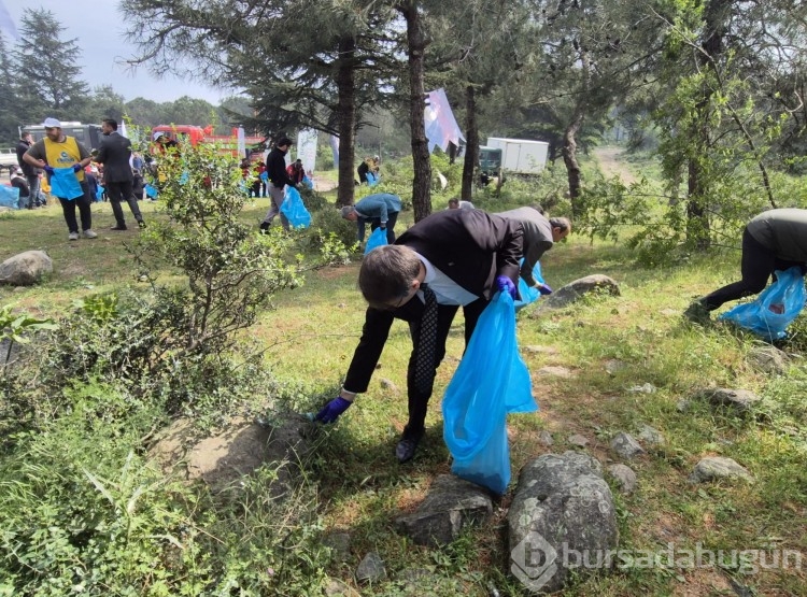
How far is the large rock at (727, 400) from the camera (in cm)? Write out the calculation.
Opposite edges: (702, 395), (759, 400)
Real span ≈ 32.5 cm
Span in pixels = √((759 − 702)² + (400 − 395)²) = 57 px
Focal length ≈ 500 px
Distance = focal length × real span ÷ span in pixels = 500 × 32.5 ÷ 57 = 285.1 cm
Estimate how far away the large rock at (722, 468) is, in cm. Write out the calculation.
Opposite edges: (691, 476), (752, 477)
Real span ≈ 28.5 cm
Span in pixels = √((752 − 691)² + (477 − 476)²) = 61 px
Distance = focal length × real span ÷ span in pixels = 500 × 28.5 ÷ 61 = 233.6 cm
